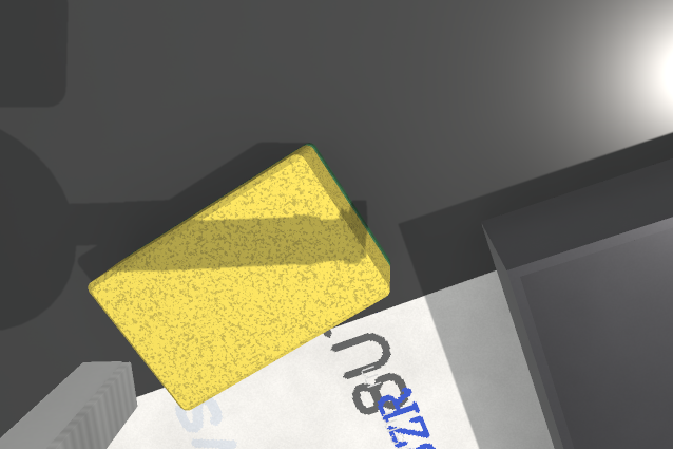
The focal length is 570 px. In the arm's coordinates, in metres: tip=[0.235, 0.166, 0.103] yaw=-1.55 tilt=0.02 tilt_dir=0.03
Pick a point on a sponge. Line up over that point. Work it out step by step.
Sponge: at (246, 279)
Where the gripper would land: (400, 212)
Error right in the picture ≈ -0.055 m
Error up in the picture ≈ -0.014 m
Picture right, in the arm's axes = (cos(yaw), sin(yaw)) = (cos(-1.55), sin(-1.55)) = (0.021, -1.000)
Picture up, in the arm's axes = (-sin(yaw), cos(yaw)) = (1.000, 0.021)
Move = error right × picture right + error up × picture up = -0.055 × (0.021, -1.000) + (-0.014) × (1.000, 0.021) = (-0.015, 0.055) m
Goal = tip + move = (0.235, 0.166) + (-0.015, 0.055) = (0.220, 0.221) m
Length of the move = √((-0.015)² + 0.055²) = 0.057 m
Lined up before moving (within 0.02 m)? 0.057 ≥ 0.02, so no
